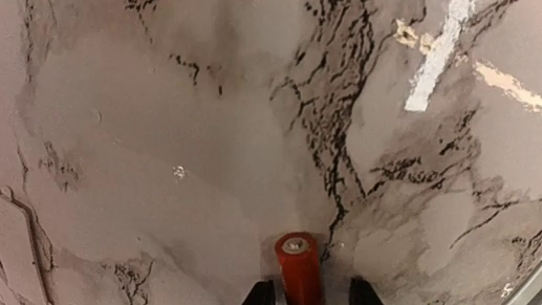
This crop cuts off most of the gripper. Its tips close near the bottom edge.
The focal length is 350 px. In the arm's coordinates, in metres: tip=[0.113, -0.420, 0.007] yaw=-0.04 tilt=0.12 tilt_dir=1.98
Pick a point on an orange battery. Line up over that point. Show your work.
Orange battery: at (296, 247)
Spot straight below the gripper: (312, 297)
Gap right in the picture ≈ -0.004 m
Gap up in the picture ≈ 0.021 m
Picture right, in the arm's axes = (cos(yaw), sin(yaw)) = (cos(-0.04), sin(-0.04)) = (0.999, -0.040)
Picture up, in the arm's axes = (-sin(yaw), cos(yaw)) = (0.040, 0.999)
Move = gap right · picture right + gap up · picture up = -0.004 · (0.999, -0.040) + 0.021 · (0.040, 0.999) = (-0.003, 0.021) m
Target = tip + move = (0.113, -0.420) + (-0.003, 0.021) = (0.110, -0.399) m
Distance to move = √((-0.003)² + 0.021²) = 0.021 m
Lined up already (within 0.02 m)? 0.021 ≥ 0.02, so no
